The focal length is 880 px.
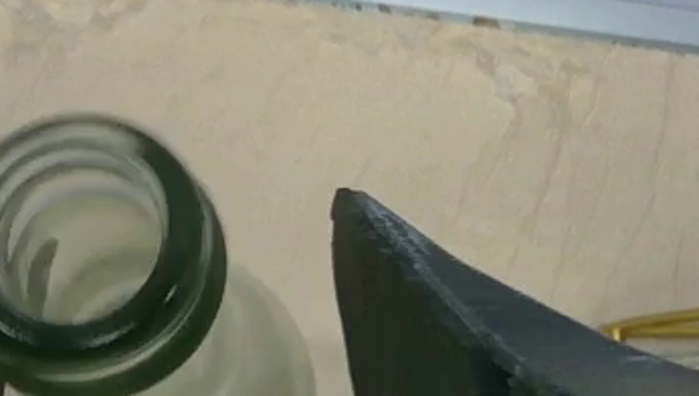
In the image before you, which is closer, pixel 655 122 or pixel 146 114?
pixel 146 114

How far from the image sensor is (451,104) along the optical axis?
17.14 inches

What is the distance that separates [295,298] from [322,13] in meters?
0.145

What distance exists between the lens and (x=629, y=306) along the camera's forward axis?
0.415 meters

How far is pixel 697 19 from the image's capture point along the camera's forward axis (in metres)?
0.475

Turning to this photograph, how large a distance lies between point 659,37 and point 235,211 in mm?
233

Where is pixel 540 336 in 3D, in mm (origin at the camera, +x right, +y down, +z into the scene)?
(17, 13, 90)

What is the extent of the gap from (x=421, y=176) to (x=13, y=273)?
1.089 feet

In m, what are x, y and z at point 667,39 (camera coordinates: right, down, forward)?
(0.156, -0.081, 0.468)

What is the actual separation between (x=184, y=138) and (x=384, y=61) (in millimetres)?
106

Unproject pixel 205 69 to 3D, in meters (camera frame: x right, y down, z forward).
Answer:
(-0.071, -0.063, 0.423)

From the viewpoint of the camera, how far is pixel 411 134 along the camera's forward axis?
0.428 metres

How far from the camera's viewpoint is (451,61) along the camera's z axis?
1.455 ft

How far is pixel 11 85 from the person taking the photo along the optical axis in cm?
40.4

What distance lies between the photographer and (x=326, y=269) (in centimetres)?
40.0

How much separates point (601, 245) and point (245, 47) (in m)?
0.186

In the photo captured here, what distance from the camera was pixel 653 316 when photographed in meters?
0.392

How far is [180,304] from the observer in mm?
99

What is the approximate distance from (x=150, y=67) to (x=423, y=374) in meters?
0.344

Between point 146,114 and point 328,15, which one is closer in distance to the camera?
point 146,114
